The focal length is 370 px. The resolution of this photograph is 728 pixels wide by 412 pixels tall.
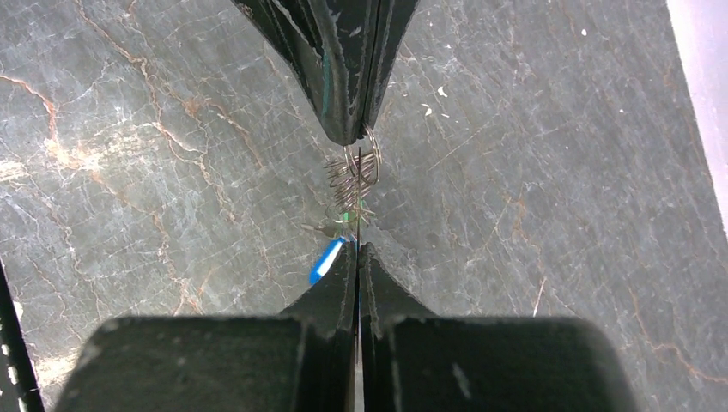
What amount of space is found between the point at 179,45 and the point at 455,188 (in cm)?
25.4

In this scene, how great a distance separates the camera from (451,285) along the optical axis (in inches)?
13.14

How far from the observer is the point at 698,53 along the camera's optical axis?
46.0 cm

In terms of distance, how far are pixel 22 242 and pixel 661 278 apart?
59.3 cm

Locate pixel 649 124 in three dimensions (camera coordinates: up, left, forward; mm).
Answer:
(97, -337, 431)

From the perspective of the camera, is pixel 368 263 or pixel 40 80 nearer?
pixel 368 263

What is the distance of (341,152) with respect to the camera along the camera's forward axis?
309 millimetres

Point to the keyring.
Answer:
[359,172]

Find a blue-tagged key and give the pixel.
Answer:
(327, 261)

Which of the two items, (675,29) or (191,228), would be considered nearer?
(191,228)

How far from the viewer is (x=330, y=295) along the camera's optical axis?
0.090m

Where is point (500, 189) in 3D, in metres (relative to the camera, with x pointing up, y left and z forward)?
(0.017, -0.133, 0.358)

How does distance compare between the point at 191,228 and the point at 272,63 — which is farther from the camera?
the point at 272,63

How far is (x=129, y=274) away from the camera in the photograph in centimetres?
25.5

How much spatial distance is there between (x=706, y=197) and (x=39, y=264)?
2.200 feet

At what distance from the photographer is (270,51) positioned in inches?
11.66

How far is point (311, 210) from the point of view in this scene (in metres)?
0.298

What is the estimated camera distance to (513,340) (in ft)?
0.106

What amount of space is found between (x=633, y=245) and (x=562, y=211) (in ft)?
0.350
